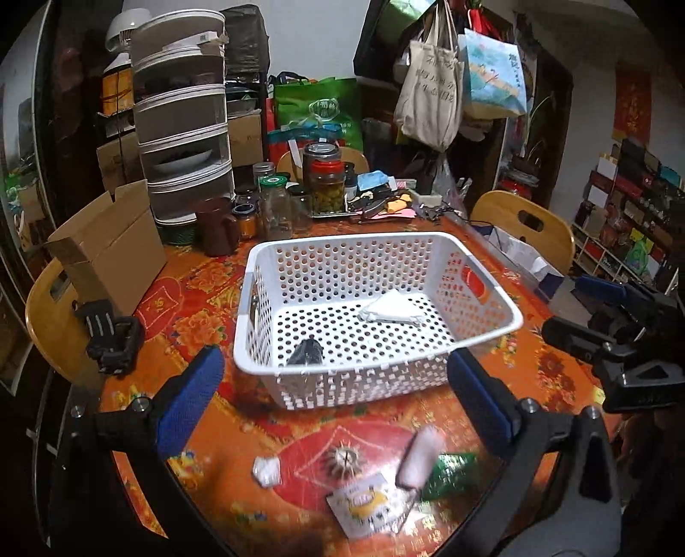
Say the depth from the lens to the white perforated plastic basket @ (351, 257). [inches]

15.6in

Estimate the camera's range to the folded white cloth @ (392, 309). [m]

0.385m

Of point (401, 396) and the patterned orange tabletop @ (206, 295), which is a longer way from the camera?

the patterned orange tabletop @ (206, 295)

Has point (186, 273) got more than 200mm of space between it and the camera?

yes

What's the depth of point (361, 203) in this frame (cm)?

68.4cm

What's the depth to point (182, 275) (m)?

0.491m

